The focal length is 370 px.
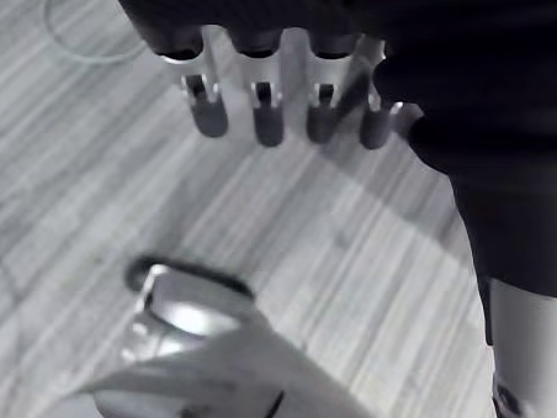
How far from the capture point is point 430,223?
2.438ft

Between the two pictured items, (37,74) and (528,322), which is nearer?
(528,322)

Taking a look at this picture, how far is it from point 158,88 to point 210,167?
0.512 feet

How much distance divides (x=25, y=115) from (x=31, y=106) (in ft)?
0.05

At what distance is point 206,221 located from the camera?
0.61 metres

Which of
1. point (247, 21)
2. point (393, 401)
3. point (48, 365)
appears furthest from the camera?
point (393, 401)

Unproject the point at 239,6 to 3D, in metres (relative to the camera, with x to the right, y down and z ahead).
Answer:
(-0.007, -0.039, 0.072)

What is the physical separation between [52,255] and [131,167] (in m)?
0.17

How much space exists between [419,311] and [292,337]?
259 millimetres

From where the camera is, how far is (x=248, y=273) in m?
0.62

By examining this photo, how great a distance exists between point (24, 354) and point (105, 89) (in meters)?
0.40

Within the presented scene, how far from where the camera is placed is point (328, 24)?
74mm

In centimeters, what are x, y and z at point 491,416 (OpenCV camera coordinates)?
(41.6, 40.4, 70.7)

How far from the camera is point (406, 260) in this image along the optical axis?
0.71m

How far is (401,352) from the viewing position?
0.67 metres

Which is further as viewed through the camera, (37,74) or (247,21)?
(37,74)

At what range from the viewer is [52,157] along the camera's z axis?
0.57 m

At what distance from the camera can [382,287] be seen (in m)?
0.68

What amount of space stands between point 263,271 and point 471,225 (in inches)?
22.38

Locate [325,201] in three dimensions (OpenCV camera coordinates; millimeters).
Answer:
(89, -14, 680)

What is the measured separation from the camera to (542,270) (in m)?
0.06

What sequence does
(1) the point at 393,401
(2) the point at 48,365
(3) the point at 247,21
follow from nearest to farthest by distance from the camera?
1. (3) the point at 247,21
2. (2) the point at 48,365
3. (1) the point at 393,401

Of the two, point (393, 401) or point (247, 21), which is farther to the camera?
point (393, 401)
